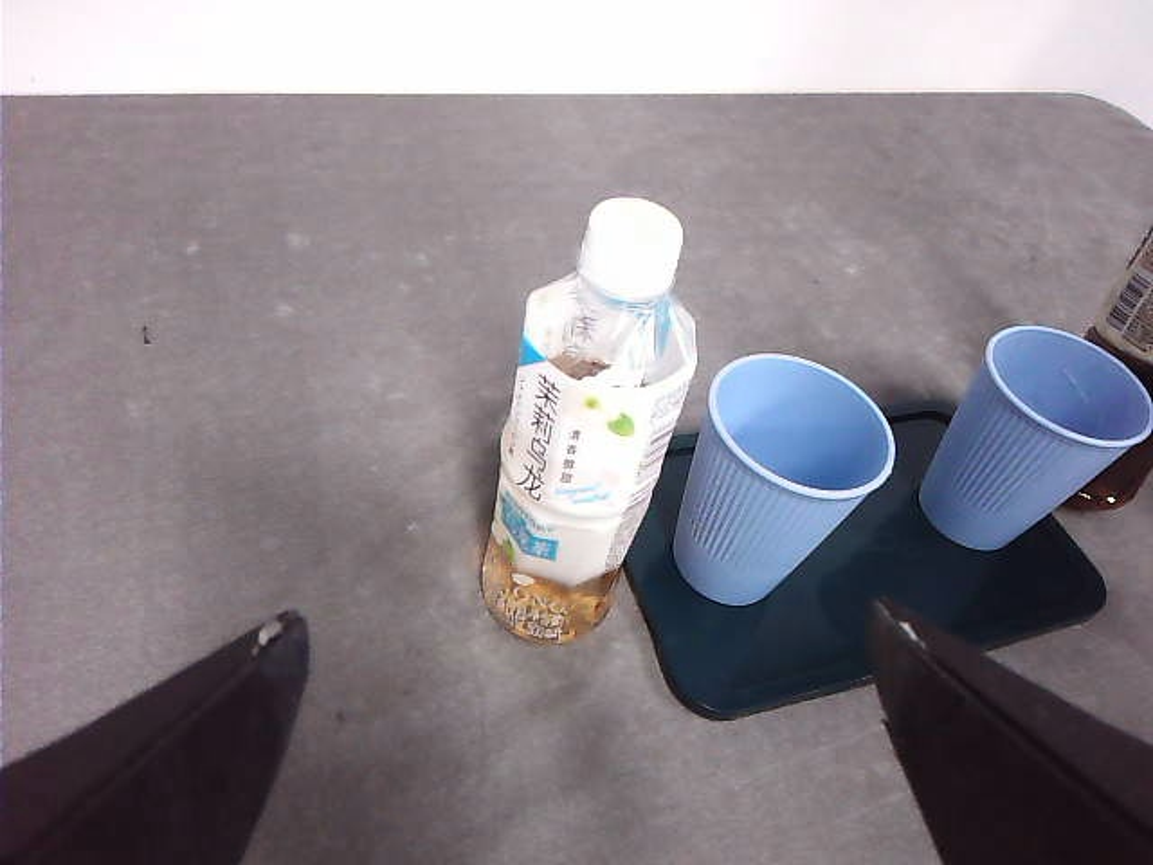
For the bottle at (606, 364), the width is 6 centimeters.
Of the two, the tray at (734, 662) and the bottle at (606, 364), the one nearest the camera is the bottle.
